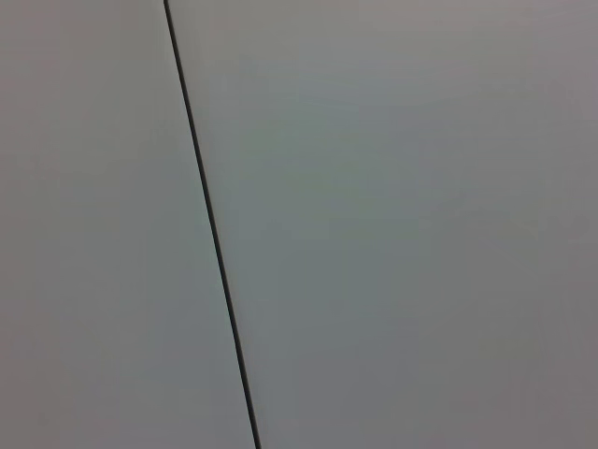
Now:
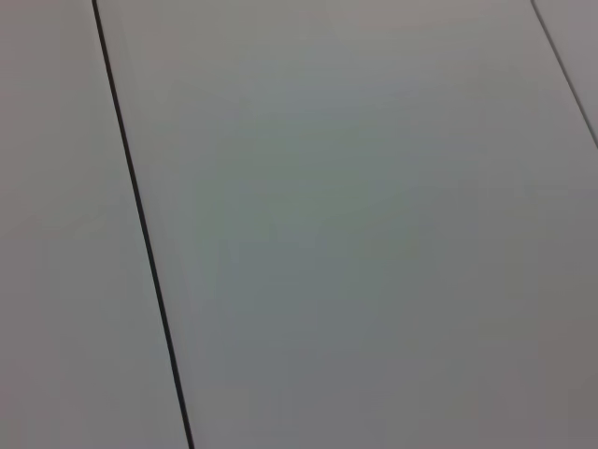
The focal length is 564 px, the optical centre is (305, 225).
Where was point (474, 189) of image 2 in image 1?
[540, 184]
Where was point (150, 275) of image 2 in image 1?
[217, 263]
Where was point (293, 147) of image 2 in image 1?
[356, 139]
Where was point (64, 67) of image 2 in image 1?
[135, 60]
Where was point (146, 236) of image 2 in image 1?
[212, 225]
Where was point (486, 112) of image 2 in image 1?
[554, 106]
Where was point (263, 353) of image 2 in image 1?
[326, 343]
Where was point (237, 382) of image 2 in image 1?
[300, 370]
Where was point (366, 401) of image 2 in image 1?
[428, 396]
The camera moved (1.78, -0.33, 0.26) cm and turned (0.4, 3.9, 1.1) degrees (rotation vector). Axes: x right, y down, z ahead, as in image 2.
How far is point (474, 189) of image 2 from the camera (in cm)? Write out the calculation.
Same point in image 1: (540, 184)
Lens distortion: small
Without the rotation = (540, 184) rotated by (-0.4, -3.9, -1.1) degrees = (495, 185)
Shift in x = 495 - 474 = 21 px
Pixels from centre = 495 - 305 = 190 px
Depth = (focal length * move right - pixels from centre * move ahead) / shift = (564 * 1.78 - 190 * 0.26) / 21 = (1003.92 - 49.4) / 21 = 954.52 / 21 = 45.5 cm
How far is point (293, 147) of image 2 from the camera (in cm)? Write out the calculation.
Same point in image 1: (356, 139)
Lens distortion: small
Without the rotation = (356, 139) rotated by (-0.4, -3.9, -1.1) degrees = (316, 143)
Shift in x = 316 - 293 = 23 px
Pixels from centre = 316 - 305 = 11 px
Depth = (focal length * move right - pixels from centre * move ahead) / shift = (564 * 1.78 - 11 * 0.26) / 23 = (1003.92 - 2.86) / 23 = 1001.06 / 23 = 43.5 cm
